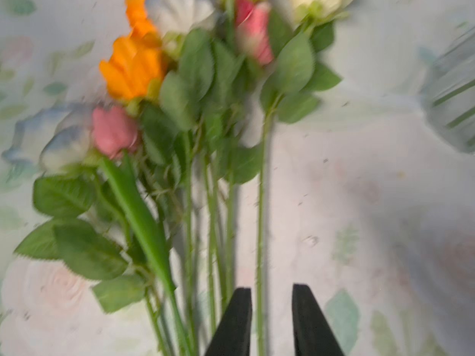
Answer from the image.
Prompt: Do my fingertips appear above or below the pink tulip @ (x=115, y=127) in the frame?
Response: In the frame, the fingertips are below the pink tulip @ (x=115, y=127).

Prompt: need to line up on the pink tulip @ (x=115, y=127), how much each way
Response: Roughly 0.134 m left and 0.003 m up.

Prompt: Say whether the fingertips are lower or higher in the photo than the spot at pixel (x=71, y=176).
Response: In the photo, the fingertips appear lower than the spot at pixel (x=71, y=176).

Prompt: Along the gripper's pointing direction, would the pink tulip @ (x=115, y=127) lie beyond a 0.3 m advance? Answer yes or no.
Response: no

